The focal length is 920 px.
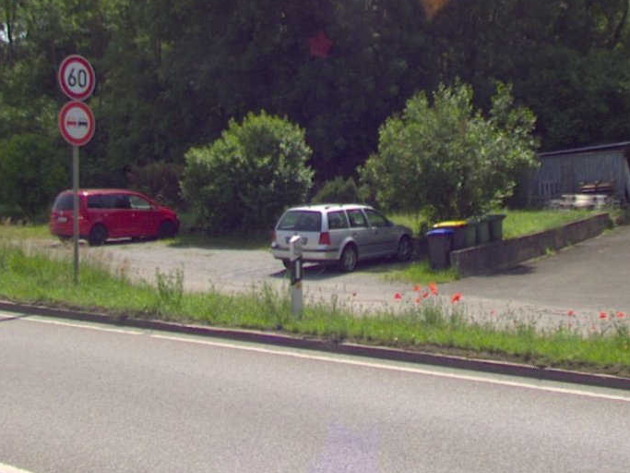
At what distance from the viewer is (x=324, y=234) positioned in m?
20.1

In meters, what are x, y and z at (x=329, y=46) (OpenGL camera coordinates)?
(0.64, 8.09, -40.08)

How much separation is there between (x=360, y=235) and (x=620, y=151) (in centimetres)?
1882

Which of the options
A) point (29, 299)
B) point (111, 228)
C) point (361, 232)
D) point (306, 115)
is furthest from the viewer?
point (306, 115)

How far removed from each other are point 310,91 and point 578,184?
10.8 m

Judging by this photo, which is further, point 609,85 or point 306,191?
point 609,85

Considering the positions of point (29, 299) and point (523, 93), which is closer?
point (29, 299)

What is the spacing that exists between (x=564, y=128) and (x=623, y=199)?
16.3ft

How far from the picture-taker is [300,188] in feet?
93.1

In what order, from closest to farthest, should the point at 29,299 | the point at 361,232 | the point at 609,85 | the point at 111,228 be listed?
the point at 29,299, the point at 361,232, the point at 111,228, the point at 609,85

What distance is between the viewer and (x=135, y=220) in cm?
2841

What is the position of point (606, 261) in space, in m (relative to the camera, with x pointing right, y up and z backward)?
(6.82, -0.55, -21.88)

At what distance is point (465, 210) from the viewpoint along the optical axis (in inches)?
937

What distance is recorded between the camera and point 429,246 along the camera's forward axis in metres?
19.8

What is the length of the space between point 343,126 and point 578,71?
1042cm

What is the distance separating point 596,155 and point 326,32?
1182 centimetres

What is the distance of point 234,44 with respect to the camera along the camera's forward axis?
39019 millimetres

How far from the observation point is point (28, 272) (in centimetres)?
1494

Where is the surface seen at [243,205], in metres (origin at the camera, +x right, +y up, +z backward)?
(-2.18, 0.94, -28.11)

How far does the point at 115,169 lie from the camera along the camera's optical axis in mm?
44044

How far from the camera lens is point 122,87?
46932 millimetres

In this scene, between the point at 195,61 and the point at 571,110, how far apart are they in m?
15.9

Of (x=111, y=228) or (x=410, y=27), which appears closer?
(x=111, y=228)
